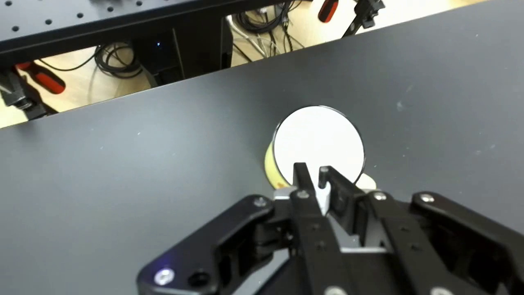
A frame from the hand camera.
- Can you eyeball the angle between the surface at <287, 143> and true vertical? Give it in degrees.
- 79°
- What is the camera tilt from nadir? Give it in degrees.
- 16°
